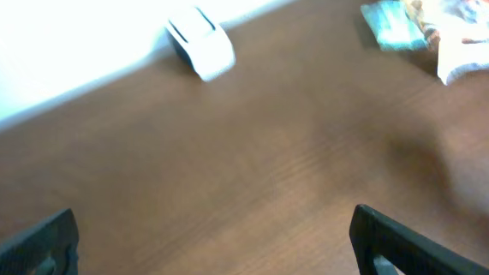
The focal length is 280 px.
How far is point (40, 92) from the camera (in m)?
0.57
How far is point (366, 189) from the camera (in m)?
0.38
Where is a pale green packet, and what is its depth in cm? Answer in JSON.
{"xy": [398, 34], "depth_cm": 52.1}
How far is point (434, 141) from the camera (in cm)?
40.7
